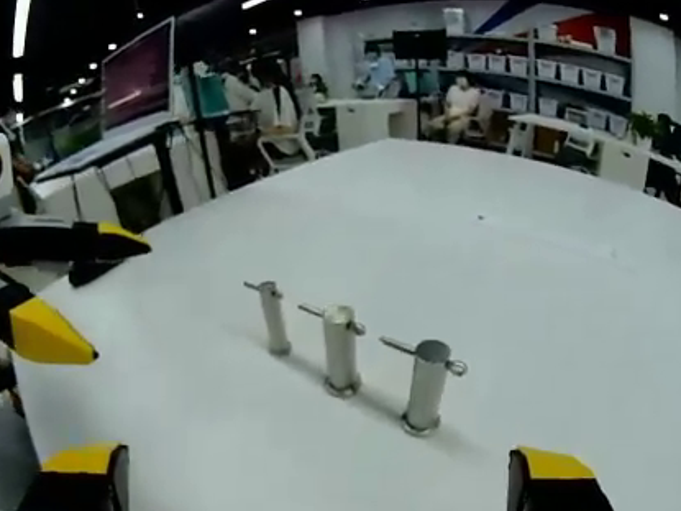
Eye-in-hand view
sensor-to-pixel (145, 110) distance: 65 cm
depth reading for pixel (327, 66): 559 cm
z offset pixel (458, 423) from pixel (402, 477): 3 cm
pixel (117, 403) / pixel (100, 416) distance: 2 cm
